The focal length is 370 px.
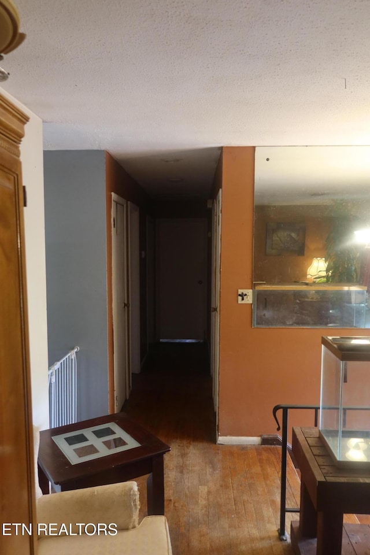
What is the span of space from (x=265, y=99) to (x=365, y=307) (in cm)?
186

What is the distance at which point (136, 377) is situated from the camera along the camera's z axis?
468cm

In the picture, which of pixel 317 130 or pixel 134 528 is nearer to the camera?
pixel 134 528

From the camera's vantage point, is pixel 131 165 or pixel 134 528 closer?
pixel 134 528

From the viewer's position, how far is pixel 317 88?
182cm

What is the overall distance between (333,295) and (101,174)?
2.12 meters

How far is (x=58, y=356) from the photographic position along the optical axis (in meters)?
3.16

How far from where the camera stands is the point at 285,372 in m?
3.07

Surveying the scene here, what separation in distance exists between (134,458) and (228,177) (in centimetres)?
215

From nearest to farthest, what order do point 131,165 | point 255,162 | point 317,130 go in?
1. point 317,130
2. point 255,162
3. point 131,165

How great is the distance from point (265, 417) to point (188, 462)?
0.73 m

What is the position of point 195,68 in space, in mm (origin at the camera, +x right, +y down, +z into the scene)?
(47, -909, 1618)

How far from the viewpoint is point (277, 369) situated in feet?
10.1

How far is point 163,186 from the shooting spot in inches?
194

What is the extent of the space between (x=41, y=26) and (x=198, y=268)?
5.15m

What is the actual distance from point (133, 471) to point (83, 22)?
1.85 meters

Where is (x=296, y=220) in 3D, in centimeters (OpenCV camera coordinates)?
(89, -45, 296)

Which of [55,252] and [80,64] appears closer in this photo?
[80,64]

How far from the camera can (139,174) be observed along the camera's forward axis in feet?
13.6

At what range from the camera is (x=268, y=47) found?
4.74 feet

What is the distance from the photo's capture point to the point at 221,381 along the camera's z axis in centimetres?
311

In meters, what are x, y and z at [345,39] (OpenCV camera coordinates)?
(0.59, -0.88, 1.38)

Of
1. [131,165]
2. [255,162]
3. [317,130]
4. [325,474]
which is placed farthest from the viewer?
[131,165]
